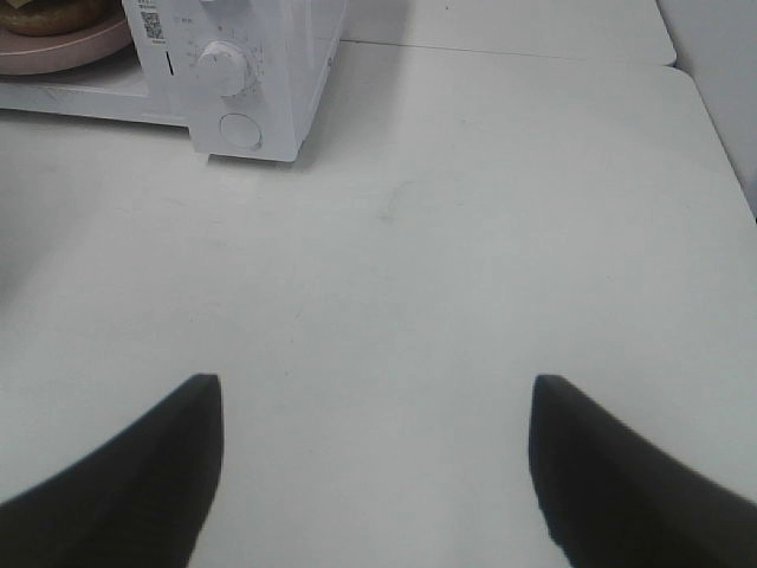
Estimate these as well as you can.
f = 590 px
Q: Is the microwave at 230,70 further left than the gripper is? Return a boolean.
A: True
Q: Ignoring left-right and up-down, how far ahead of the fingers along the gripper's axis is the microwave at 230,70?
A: About 14.4 inches.
